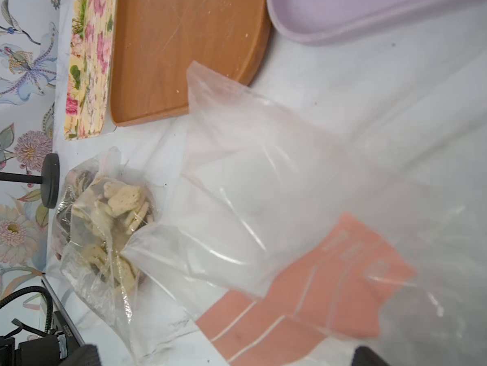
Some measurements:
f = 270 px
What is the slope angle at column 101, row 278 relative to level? 16 deg
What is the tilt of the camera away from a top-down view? 45 deg
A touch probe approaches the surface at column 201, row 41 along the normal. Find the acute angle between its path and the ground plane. 89 deg
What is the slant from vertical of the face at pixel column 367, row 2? 86 deg
